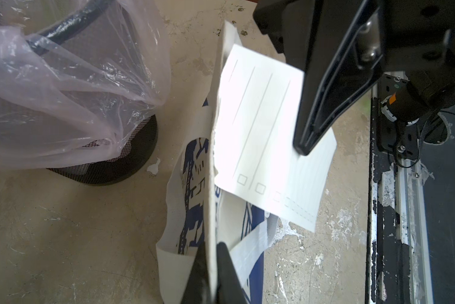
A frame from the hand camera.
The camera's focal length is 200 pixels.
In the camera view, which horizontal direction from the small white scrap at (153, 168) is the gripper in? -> right
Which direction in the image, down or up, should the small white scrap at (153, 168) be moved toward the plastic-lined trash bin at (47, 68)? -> up
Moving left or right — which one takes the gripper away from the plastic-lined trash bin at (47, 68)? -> right
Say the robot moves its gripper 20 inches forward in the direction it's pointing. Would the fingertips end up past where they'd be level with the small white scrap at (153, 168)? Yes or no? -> yes
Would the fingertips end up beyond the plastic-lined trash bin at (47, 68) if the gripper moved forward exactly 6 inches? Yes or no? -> yes
